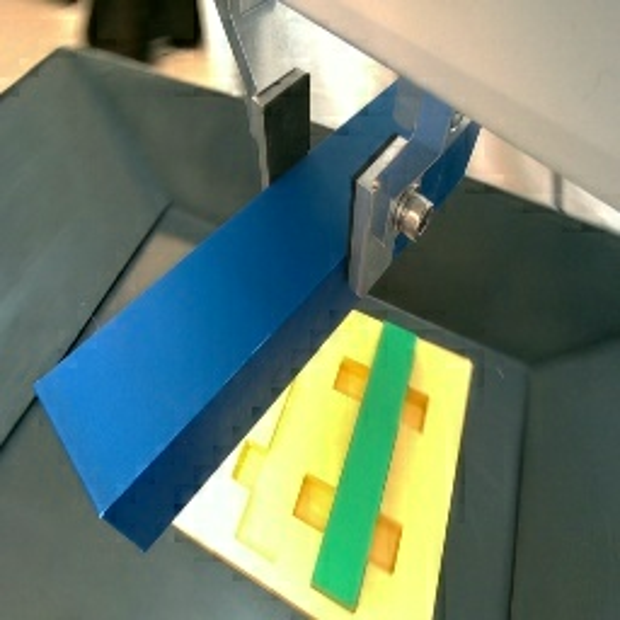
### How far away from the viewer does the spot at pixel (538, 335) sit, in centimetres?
42.9 centimetres

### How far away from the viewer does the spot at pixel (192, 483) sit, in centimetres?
12.2 centimetres

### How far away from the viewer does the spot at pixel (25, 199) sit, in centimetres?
46.3 centimetres

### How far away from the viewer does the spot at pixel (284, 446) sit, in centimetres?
37.4 centimetres

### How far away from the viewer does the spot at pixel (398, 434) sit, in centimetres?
37.1 centimetres

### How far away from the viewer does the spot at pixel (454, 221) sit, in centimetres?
40.3 centimetres

